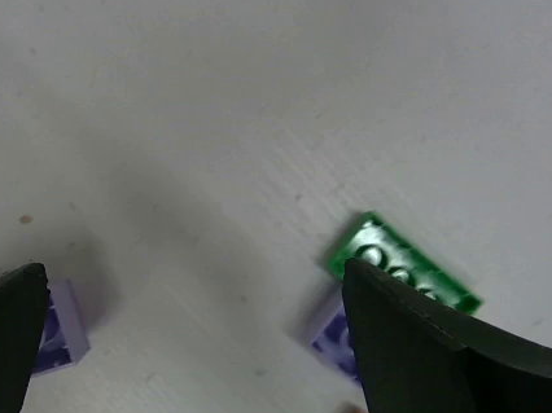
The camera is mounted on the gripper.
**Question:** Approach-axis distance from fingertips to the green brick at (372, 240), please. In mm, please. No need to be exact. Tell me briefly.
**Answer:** Around 53 mm to go.

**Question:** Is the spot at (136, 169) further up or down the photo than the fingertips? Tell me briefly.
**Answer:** In the photo, the spot at (136, 169) appears further up.

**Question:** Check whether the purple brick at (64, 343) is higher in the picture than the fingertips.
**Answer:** No.

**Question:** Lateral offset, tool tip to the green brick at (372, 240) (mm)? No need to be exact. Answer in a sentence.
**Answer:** It comes to 76 mm to the right.

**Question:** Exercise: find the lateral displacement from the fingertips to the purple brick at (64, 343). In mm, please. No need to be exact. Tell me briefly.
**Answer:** Something like 51 mm to the left.

